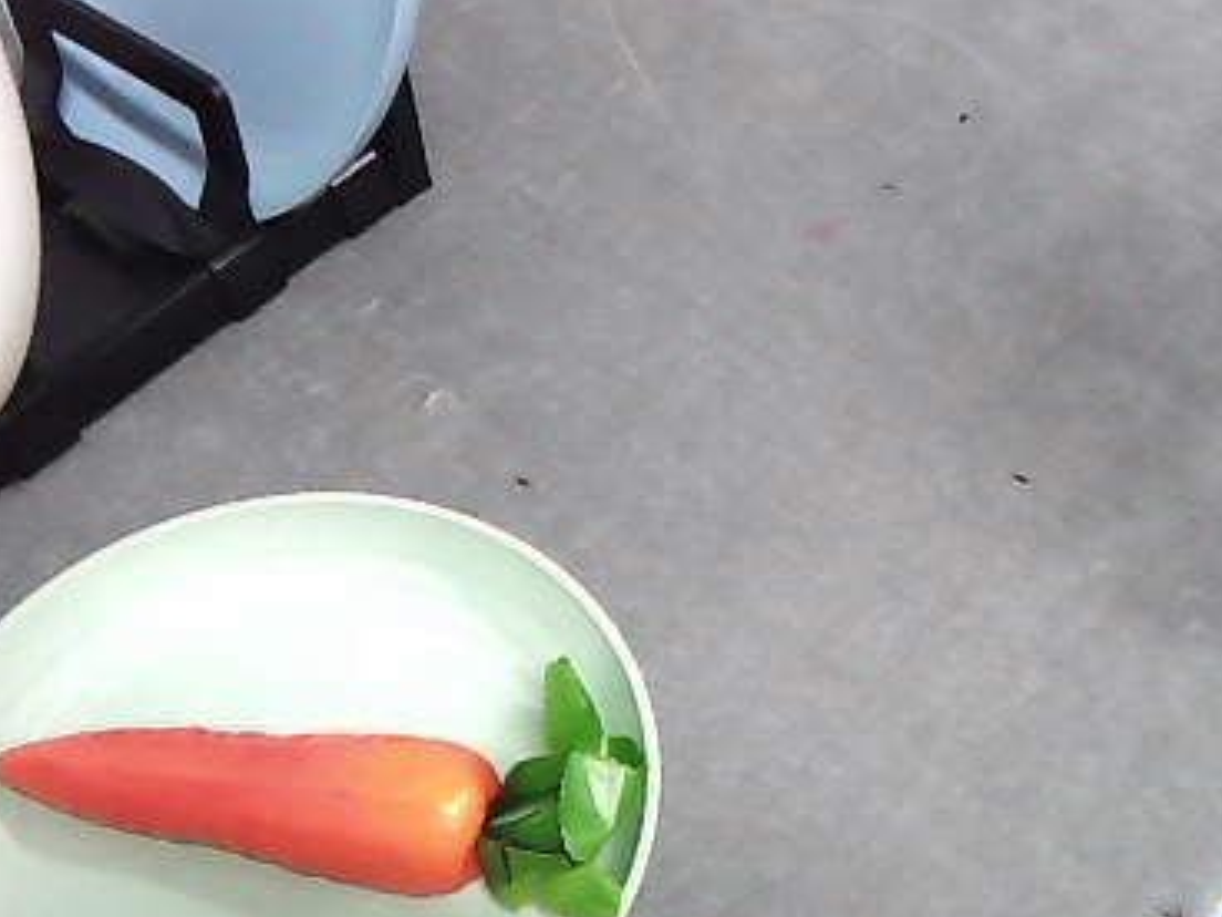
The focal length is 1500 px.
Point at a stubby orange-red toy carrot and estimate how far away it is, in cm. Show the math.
Position in the image: (376, 812)
Endpoints: (10, 748), (481, 826)
Span in the image = sqrt((481 - 10)^2 + (826 - 748)^2) = 477 px
Real span ≈ 13.2 cm
Depth = focal length * real span / span in the image = 1500 * 13.2 / 477 = 41.5 cm
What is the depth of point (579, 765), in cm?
38.8
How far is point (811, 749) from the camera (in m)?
0.438
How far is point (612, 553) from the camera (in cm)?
47.2
